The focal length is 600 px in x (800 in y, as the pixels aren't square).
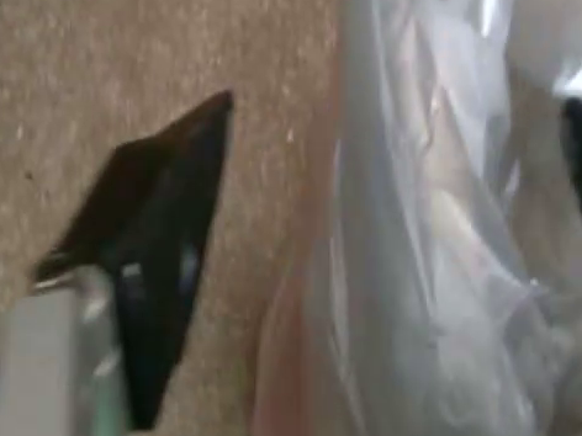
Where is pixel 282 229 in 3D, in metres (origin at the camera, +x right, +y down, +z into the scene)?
(-0.004, 0.005, 0.407)

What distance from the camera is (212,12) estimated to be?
42.5 centimetres

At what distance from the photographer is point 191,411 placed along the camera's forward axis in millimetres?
375

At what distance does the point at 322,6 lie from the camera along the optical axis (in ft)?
1.464

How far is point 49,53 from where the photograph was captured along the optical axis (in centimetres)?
39.4

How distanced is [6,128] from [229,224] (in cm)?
14.1

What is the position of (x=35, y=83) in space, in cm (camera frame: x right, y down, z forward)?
(-15.9, -6.4, 38.8)

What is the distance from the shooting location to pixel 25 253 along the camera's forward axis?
36.9 centimetres

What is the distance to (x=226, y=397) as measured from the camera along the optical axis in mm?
382

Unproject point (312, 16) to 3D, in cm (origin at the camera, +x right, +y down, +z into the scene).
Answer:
(1.6, -11.3, 44.2)

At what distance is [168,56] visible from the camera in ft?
1.349

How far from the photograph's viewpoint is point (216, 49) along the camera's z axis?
42.0 cm

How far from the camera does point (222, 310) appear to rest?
1.286 ft
